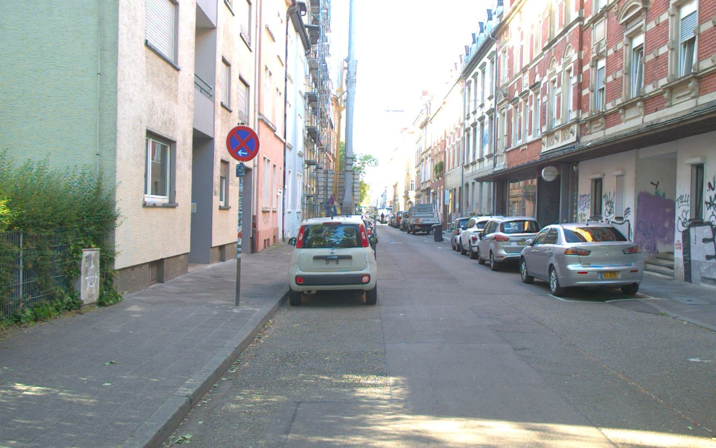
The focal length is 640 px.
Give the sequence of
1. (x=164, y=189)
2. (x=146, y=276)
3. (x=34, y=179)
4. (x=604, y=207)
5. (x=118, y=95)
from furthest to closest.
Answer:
(x=604, y=207) → (x=164, y=189) → (x=146, y=276) → (x=118, y=95) → (x=34, y=179)

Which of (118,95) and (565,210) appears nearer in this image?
(118,95)

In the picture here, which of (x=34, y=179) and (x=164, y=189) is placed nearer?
(x=34, y=179)

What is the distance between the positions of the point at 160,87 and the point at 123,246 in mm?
3363

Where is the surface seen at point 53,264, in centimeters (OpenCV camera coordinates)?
(-402, 52, 847)

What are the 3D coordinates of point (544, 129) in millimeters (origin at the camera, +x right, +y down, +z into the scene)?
(8181, -3937, 27836)

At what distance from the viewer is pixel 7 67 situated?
1014 cm

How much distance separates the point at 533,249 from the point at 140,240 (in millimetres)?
9302

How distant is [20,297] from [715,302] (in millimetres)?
11790

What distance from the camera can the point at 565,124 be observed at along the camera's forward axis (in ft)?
81.2

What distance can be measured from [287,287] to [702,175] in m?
10.4

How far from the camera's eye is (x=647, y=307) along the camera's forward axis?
11.8 meters

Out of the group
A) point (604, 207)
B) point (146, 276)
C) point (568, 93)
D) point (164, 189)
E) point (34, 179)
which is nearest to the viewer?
point (34, 179)

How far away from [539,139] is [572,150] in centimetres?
881

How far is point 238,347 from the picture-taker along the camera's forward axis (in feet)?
24.4

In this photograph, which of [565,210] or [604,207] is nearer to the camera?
[604,207]

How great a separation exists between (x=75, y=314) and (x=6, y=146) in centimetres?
328

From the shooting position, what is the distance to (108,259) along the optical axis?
10.1 metres

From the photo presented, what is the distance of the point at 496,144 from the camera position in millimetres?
38416

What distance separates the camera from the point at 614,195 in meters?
20.2

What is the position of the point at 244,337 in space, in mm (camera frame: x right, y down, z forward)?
(-1420, 1360, 8029)

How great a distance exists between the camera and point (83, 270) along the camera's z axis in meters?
9.07

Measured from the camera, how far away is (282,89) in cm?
3081
